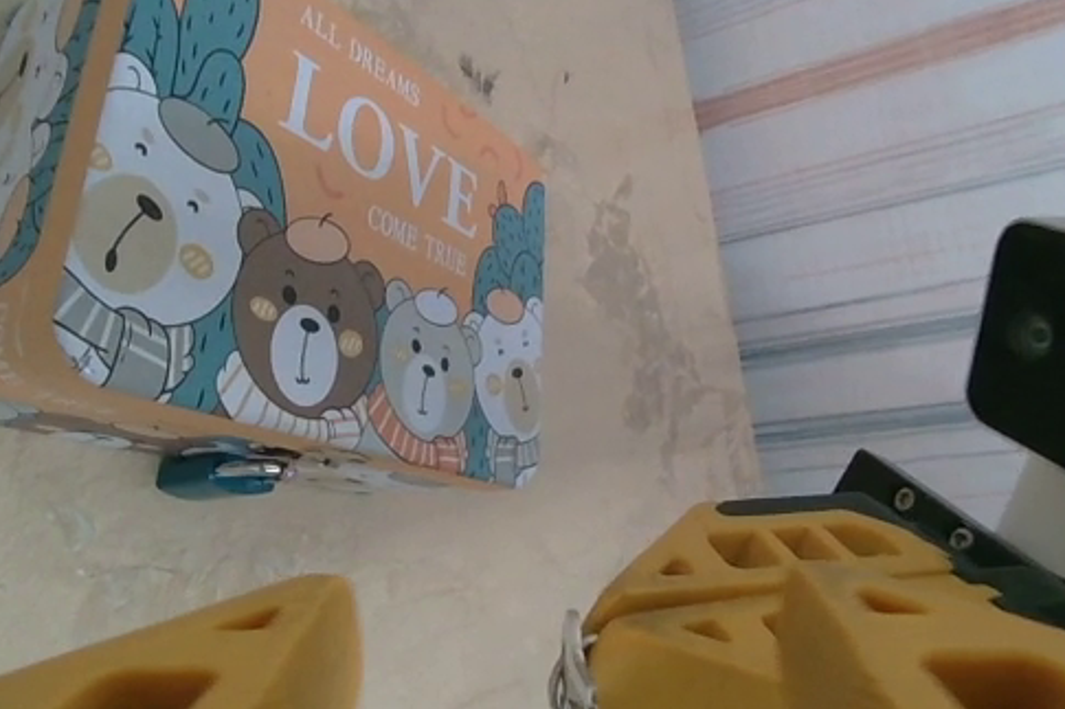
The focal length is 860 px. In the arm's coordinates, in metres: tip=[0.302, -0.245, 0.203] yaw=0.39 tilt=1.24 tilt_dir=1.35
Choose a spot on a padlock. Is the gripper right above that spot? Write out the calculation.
Padlock: at (222, 473)
Spot straight below the gripper: left of the picture
Offset right in the picture ≈ 0.072 m
Offset up in the picture ≈ 0.048 m
Picture right, in the arm's axes = (cos(yaw), sin(yaw)) = (cos(0.39), sin(0.39)) = (0.925, 0.380)
Picture up, in the arm's axes = (-sin(yaw), cos(yaw)) = (-0.380, 0.925)
Move = offset right × picture right + offset up × picture up = 0.072 × (0.925, 0.380) + 0.048 × (-0.380, 0.925) = (0.048, 0.072) m
Goal = tip + move = (0.302, -0.245) + (0.048, 0.072) = (0.350, -0.173) m
Length of the move = √(0.048² + 0.072²) = 0.087 m
Lined up (within 0.02 m)? 0.087 ≥ 0.02, so no
